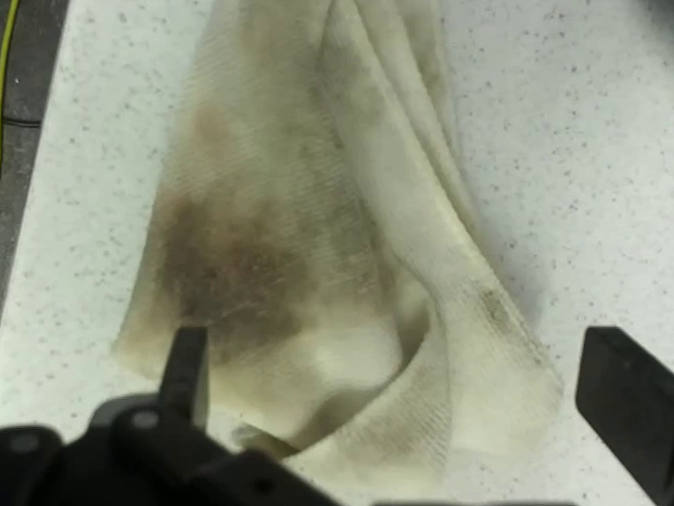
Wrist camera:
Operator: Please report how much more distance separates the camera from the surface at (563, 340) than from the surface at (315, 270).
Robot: 63 mm
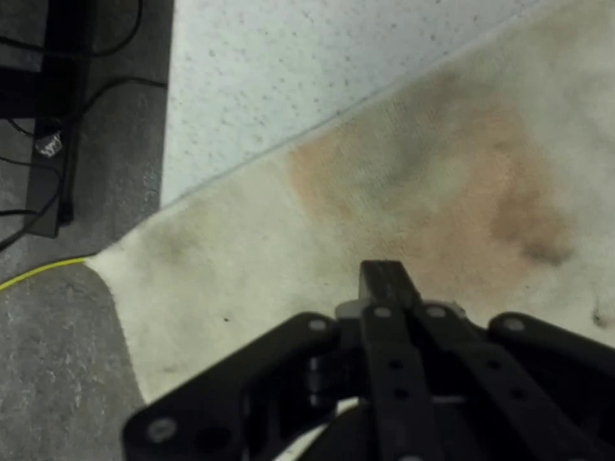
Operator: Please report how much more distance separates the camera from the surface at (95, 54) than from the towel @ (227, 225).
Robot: 765 mm
